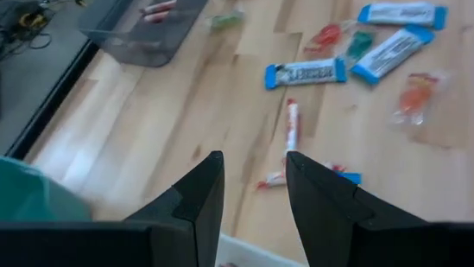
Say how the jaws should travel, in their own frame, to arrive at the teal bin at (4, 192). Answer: left 28.9 cm; down 15.1 cm; forward 19.0 cm
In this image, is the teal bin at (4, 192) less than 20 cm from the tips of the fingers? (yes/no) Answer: no
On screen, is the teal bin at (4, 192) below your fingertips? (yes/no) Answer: yes
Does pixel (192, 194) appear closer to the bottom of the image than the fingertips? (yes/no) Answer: yes
